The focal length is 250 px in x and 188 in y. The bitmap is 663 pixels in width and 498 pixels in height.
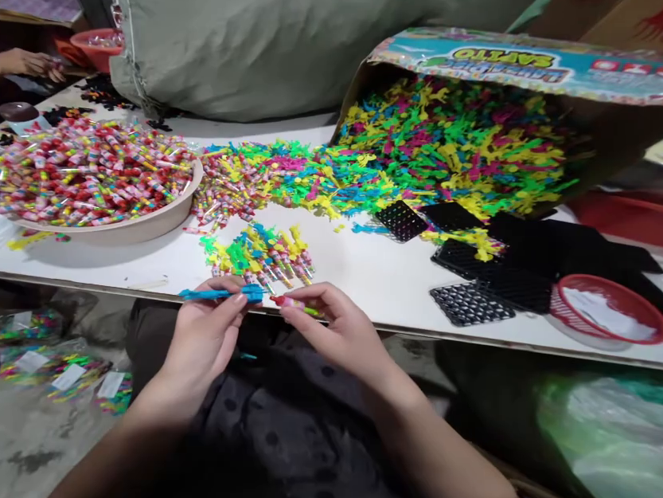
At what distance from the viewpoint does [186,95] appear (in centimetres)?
57.4

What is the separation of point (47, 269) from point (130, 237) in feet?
0.509

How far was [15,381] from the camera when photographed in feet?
1.561

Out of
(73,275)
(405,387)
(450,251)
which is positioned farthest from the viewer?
(450,251)

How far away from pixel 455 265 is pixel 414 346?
2.278 feet

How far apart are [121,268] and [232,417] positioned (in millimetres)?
344

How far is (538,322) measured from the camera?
21.79 inches

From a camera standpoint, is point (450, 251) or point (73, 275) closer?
point (73, 275)

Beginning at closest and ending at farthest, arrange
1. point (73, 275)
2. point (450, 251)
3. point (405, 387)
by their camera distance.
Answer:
1. point (405, 387)
2. point (73, 275)
3. point (450, 251)

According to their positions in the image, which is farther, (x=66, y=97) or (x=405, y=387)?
(x=66, y=97)

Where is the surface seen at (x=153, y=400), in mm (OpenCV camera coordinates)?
(-145, 170, 176)

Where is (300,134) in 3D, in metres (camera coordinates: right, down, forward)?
(-0.098, -0.467, 0.770)

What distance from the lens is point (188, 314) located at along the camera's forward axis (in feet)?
0.660

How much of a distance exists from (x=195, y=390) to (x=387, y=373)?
0.163 meters

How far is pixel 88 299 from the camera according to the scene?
0.751 m

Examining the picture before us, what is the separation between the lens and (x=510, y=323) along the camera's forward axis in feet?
1.737

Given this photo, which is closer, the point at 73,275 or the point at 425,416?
the point at 425,416

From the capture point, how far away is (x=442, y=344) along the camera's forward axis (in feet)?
3.588

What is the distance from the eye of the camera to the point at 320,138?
780 millimetres

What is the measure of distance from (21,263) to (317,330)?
0.535 m

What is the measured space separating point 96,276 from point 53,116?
2.335 ft

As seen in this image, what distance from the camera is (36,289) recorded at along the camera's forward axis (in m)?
0.699

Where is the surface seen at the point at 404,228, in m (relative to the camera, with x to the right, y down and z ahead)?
(0.138, -0.058, 0.589)
